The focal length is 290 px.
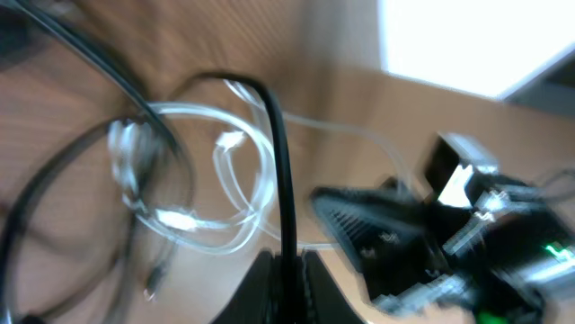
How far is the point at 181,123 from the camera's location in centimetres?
19.6

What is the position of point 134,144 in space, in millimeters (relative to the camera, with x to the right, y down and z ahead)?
(-89, -10, 167)

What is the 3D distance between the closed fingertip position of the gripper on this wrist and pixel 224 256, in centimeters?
25.3

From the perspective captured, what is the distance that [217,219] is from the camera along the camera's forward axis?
0.934 feet

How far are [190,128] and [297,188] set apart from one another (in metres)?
0.33

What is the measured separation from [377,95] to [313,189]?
1.808 feet

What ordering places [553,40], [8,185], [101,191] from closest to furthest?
[8,185]
[101,191]
[553,40]

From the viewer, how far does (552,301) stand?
0.24 m

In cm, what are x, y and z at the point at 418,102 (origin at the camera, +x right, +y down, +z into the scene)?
(43.1, -20.1, 97.0)

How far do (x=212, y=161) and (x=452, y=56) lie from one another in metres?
0.78

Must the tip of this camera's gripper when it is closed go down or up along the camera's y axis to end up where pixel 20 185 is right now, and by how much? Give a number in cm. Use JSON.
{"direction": "up", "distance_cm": 2.4}

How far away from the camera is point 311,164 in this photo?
53.8 centimetres

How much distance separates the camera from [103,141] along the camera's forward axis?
14.9 cm

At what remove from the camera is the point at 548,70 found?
29.91 inches

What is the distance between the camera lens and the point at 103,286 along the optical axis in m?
0.18

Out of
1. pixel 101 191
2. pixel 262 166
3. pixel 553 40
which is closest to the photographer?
pixel 101 191

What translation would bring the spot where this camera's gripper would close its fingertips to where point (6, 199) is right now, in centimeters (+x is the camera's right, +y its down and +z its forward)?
(-11.5, -1.8, 2.4)

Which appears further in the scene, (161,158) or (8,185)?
(161,158)

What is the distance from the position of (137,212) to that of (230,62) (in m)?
0.12

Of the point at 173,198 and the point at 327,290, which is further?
the point at 173,198

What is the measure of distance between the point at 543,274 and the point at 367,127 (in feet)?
2.70

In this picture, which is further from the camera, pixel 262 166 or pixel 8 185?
pixel 262 166

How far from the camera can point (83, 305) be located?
0.17 metres

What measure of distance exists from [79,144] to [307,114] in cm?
31.7

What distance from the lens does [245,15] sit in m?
0.22

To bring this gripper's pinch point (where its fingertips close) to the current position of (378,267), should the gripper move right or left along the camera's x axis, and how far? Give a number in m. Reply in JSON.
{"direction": "right", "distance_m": 0.071}

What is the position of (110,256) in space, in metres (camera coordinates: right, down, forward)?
(-0.111, 0.058, 0.179)
